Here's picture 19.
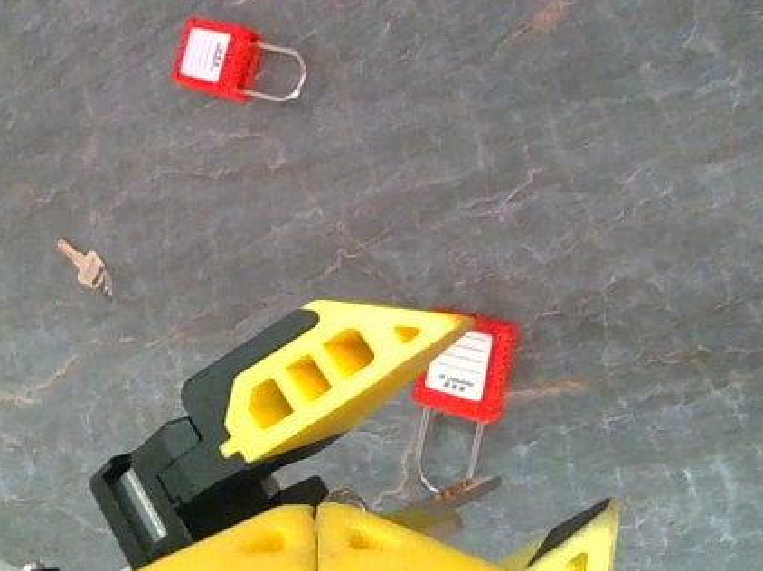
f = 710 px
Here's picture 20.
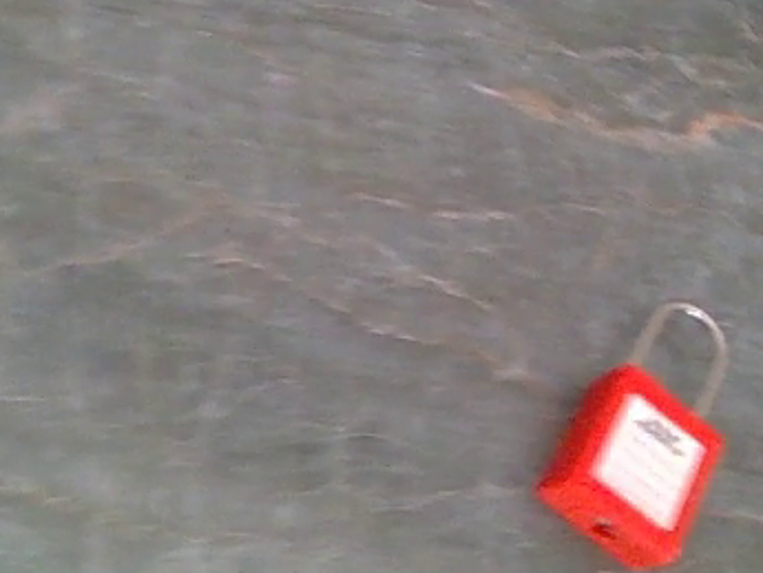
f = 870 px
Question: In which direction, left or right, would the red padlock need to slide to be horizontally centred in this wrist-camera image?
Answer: Left

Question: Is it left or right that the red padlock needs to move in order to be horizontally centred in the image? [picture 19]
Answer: Right

